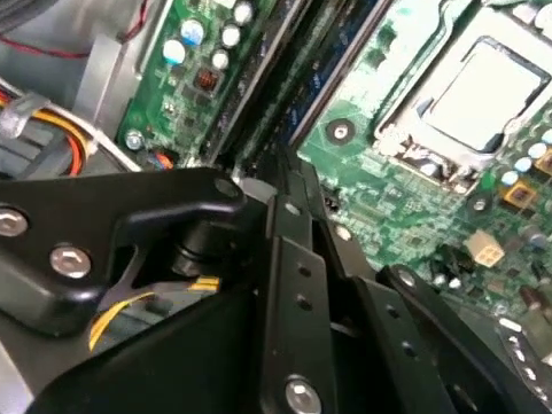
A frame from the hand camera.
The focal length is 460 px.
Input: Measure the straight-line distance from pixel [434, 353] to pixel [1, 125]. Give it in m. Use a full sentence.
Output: The distance of pixel [434, 353] from pixel [1, 125] is about 0.149 meters.
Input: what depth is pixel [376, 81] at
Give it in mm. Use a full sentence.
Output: From where the picture was taken, pixel [376, 81] is about 178 millimeters away.
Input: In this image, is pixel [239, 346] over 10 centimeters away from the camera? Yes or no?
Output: no
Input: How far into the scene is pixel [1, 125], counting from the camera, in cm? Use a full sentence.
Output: Pixel [1, 125] appears at a camera distance of 14.8 centimeters.
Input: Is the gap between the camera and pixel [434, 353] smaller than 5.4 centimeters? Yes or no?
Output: no
